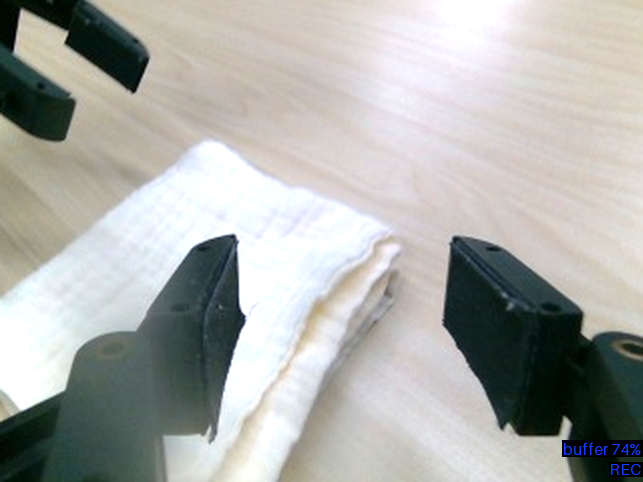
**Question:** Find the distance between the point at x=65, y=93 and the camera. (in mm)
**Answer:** around 154mm

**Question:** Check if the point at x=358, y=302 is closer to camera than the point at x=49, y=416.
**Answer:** no

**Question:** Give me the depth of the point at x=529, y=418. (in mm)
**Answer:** around 74mm

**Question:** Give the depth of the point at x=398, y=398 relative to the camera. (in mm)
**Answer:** around 163mm

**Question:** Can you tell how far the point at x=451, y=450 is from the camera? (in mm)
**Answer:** around 151mm

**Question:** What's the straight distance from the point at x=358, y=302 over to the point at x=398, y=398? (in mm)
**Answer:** around 38mm

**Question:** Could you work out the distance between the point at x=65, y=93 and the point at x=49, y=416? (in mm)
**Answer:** around 133mm

